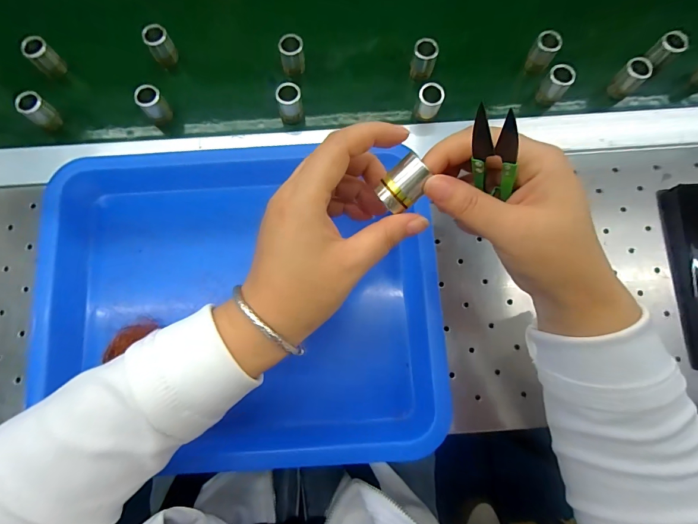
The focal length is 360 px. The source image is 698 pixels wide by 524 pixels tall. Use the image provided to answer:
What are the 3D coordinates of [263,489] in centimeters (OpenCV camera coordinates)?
(-8.6, 22.9, 35.0)

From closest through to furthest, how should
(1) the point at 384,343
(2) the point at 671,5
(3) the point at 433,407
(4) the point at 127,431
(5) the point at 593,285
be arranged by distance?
(4) the point at 127,431
(5) the point at 593,285
(3) the point at 433,407
(1) the point at 384,343
(2) the point at 671,5

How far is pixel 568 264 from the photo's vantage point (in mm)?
193

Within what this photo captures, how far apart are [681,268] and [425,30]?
16.07 inches

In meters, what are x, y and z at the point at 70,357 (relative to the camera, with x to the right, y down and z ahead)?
(-0.232, 0.080, 0.289)

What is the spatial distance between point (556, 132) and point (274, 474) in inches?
18.06

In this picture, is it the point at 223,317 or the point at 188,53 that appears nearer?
the point at 223,317

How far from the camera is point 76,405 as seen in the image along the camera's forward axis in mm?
182

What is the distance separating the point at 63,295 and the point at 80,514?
18.2 cm

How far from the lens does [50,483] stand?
0.174m

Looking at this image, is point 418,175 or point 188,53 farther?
point 188,53

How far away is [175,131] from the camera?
1.211ft

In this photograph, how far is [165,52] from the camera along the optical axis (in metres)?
0.357

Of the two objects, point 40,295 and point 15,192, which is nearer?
point 40,295

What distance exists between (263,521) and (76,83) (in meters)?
0.482

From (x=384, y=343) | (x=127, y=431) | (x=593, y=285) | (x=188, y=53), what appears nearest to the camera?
(x=127, y=431)

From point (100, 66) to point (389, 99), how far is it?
0.328 metres

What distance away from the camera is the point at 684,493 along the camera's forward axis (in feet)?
0.698

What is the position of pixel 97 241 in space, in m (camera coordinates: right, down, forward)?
(-0.228, -0.018, 0.319)

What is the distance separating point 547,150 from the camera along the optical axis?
18.7cm

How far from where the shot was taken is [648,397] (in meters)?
0.210

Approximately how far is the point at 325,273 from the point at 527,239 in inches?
4.18

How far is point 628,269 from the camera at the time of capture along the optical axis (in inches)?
13.02
